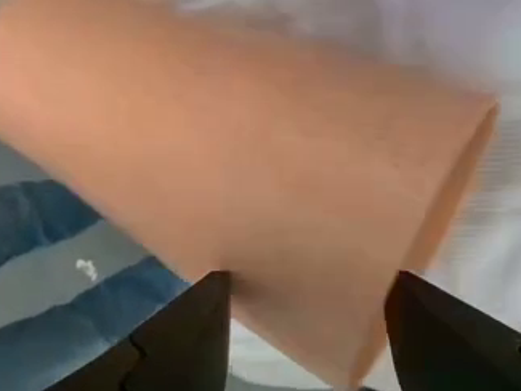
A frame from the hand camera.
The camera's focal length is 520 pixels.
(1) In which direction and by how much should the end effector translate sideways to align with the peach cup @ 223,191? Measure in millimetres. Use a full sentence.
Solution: The left/right gap between the gripper fingers and the peach cup @ 223,191 measures 20 millimetres left.
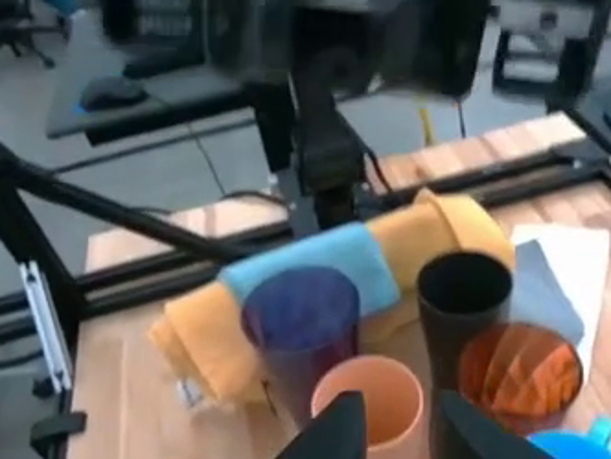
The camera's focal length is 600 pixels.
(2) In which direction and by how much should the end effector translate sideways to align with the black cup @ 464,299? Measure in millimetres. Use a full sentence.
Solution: The left/right gap between the gripper fingers and the black cup @ 464,299 measures 87 millimetres right.
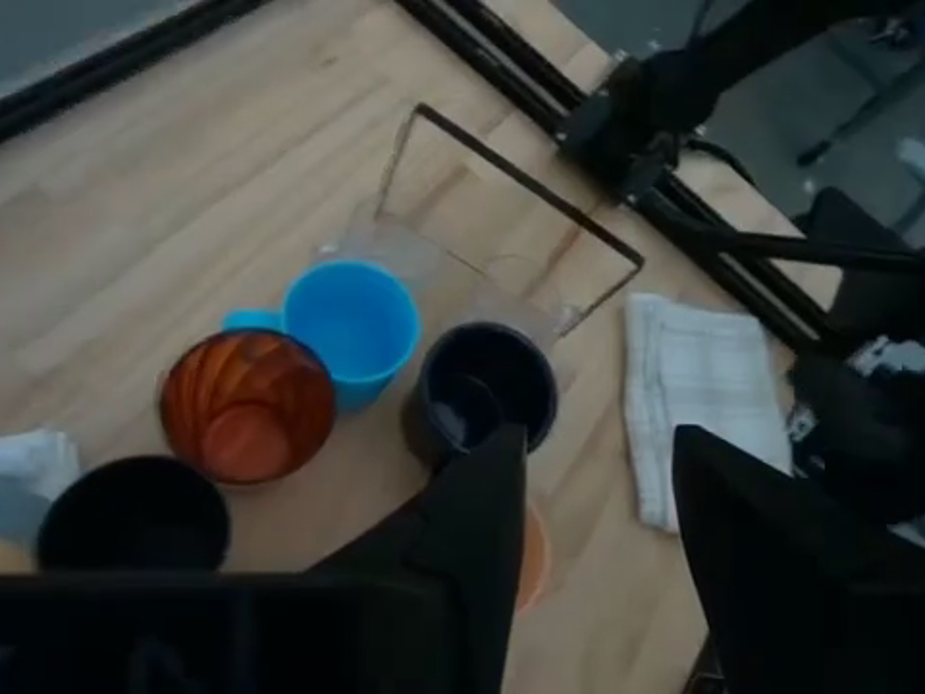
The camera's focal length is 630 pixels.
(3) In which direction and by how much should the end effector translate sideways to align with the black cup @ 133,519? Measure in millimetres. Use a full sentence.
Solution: The left/right gap between the gripper fingers and the black cup @ 133,519 measures 218 millimetres left.
